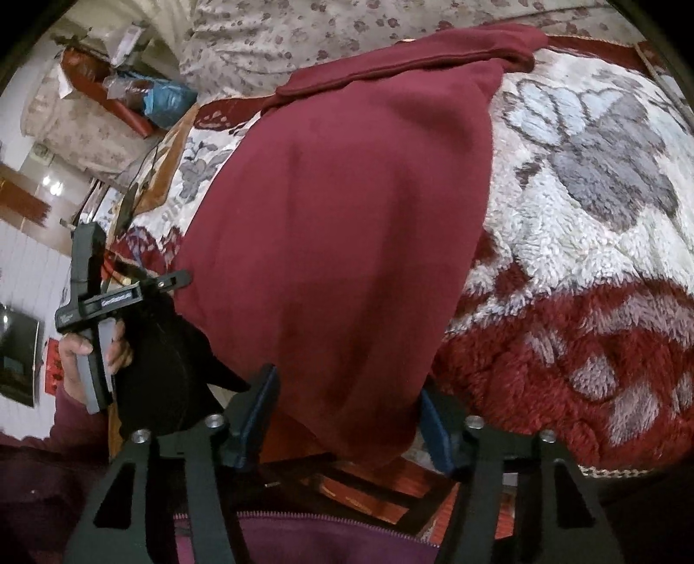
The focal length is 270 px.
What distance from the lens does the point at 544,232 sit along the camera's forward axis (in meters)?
0.091

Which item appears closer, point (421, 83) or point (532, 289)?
point (532, 289)

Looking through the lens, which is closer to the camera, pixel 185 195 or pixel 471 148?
pixel 471 148

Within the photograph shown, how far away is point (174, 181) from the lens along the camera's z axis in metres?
0.492

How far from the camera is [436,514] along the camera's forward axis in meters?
0.282

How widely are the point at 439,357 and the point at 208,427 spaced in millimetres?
98

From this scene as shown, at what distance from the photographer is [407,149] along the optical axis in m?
0.128

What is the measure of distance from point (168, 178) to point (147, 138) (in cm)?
68.4

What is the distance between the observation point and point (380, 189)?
0.433ft

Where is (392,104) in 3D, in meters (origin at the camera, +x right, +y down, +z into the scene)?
(0.035, -0.137, 0.149)

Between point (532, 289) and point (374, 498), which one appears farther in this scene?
point (374, 498)

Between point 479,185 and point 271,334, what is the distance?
0.469ft

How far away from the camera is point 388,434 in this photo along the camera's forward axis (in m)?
0.119

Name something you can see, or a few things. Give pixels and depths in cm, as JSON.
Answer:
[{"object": "blue bag", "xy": [168, 100], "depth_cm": 70.8}]

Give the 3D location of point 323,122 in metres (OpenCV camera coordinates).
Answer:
(-0.016, -0.148, 0.190)

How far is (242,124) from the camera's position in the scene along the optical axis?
523 millimetres

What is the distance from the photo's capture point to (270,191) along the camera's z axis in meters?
0.195

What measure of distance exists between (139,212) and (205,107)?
36.2cm
